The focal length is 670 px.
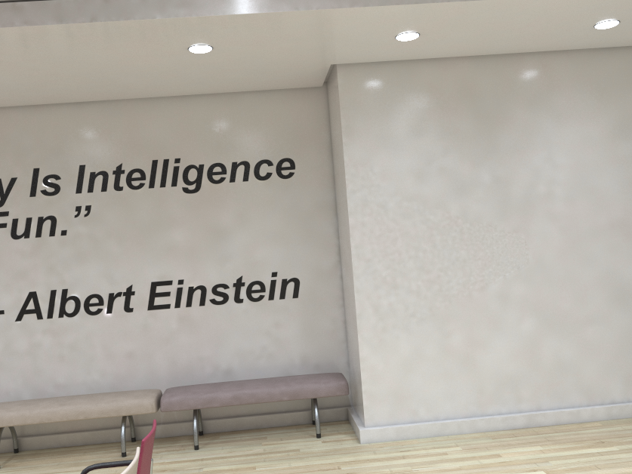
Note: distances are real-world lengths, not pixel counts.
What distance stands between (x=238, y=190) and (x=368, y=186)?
1502 mm

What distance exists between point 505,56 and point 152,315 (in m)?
4.33

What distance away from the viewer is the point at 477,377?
20.7 ft

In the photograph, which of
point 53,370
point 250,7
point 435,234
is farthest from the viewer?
point 53,370

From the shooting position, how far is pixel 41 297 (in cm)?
681

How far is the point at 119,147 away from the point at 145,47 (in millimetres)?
1926

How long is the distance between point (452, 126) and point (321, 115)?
1.46m

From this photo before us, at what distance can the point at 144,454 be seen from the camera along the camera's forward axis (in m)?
3.65

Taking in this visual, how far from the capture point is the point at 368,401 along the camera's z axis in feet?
20.4

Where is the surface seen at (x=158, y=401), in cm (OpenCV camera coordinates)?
(-153, 160, 648)

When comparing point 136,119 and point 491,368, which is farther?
point 136,119

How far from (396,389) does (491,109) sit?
2.78 meters

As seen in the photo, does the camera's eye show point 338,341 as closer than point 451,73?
No

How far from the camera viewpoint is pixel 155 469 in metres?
5.83

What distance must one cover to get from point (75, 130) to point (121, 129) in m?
0.48

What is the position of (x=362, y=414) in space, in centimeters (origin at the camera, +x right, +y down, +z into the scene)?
(44, 167, 630)

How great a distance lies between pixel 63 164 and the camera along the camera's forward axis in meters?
6.84

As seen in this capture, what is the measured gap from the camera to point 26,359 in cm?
678

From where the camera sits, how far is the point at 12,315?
6.78 meters

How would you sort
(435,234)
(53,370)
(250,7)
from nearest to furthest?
1. (250,7)
2. (435,234)
3. (53,370)

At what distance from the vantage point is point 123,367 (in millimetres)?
6863

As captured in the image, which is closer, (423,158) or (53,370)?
(423,158)

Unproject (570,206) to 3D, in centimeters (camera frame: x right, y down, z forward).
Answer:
(241, -29, 641)
